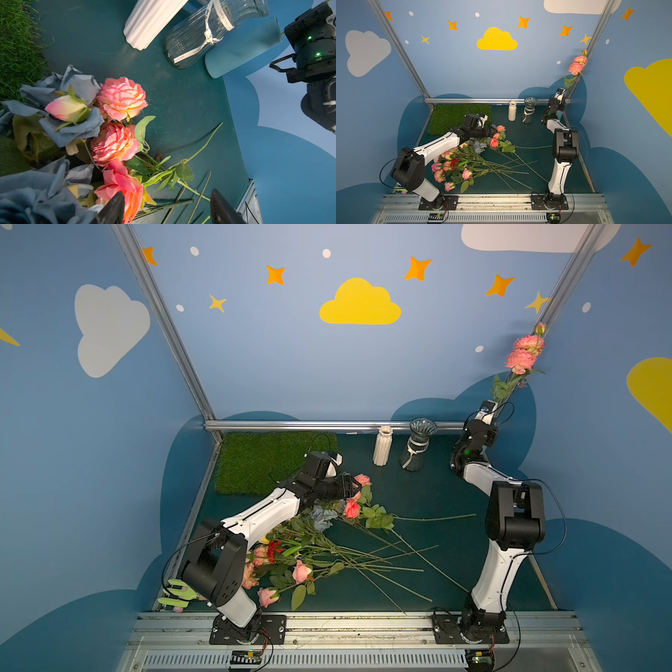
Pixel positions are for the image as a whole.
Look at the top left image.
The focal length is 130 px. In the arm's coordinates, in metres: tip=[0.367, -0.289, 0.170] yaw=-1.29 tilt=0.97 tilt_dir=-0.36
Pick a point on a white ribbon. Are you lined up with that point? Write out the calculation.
White ribbon: at (208, 34)
Spot straight below the gripper: (123, 178)
Error right in the picture ≈ 0.132 m
Error up in the picture ≈ 0.248 m
Picture right, in the arm's axes = (cos(yaw), sin(yaw)) = (cos(-1.29), sin(-1.29)) = (0.277, -0.961)
Picture up, in the arm's axes = (-sin(yaw), cos(yaw)) = (0.961, 0.277)
Move = error right · picture right + error up · picture up = 0.132 · (0.277, -0.961) + 0.248 · (0.961, 0.277) = (0.275, -0.058) m
New position = tip + move = (0.367, -0.289) + (0.275, -0.058) = (0.642, -0.347) m
Distance to move = √(0.275² + (-0.058)²) = 0.281 m
Lined up (within 0.02 m)? 0.281 ≥ 0.02, so no
